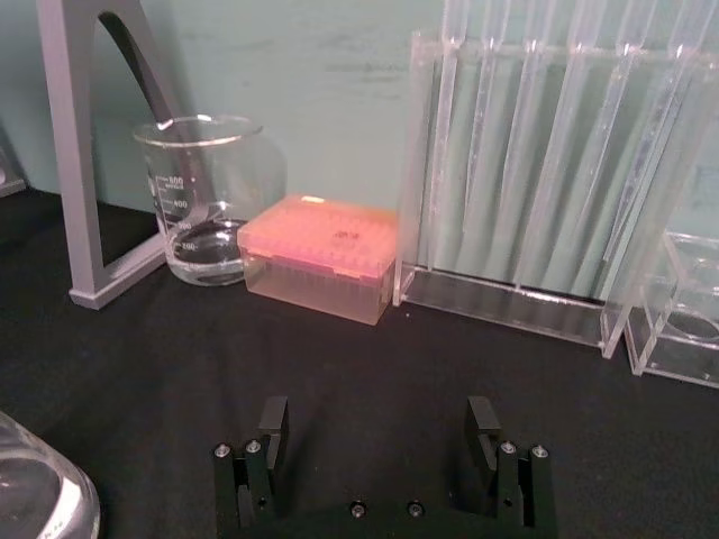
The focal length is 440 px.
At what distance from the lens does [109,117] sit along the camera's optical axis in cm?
44.6

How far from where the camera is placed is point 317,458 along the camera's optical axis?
0.226 meters

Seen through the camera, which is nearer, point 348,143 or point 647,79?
point 647,79

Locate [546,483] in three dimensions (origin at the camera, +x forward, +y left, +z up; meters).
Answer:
(0.128, -0.055, -0.062)

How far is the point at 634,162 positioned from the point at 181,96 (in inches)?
14.70

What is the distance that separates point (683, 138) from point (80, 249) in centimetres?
39.8

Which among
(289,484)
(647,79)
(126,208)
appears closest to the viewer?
(289,484)

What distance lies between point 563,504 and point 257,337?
0.673ft

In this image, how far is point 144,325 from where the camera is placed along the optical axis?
317 mm

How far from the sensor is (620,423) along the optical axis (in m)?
0.246

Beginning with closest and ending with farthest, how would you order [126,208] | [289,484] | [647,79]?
[289,484] < [647,79] < [126,208]

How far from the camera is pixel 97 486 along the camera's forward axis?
0.693 ft

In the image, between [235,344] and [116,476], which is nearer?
[116,476]

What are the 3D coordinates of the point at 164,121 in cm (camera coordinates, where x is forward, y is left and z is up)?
(36.8, 16.1, 12.4)

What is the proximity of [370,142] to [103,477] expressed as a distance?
0.935ft

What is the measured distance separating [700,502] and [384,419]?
0.154 meters

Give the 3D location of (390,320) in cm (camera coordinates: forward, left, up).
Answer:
(32.7, -2.5, -3.7)

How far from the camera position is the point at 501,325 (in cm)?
32.3

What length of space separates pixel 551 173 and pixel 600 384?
0.149 metres

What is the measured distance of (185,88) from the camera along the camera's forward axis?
396 mm

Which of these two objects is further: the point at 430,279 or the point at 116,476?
the point at 430,279

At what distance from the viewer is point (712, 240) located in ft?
0.995

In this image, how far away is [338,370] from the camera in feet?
0.926
